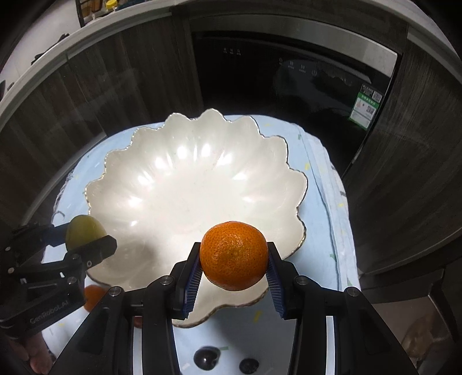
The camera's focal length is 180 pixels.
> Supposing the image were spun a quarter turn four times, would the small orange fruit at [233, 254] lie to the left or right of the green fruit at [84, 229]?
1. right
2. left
1
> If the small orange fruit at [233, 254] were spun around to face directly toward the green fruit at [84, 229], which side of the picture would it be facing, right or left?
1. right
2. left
2
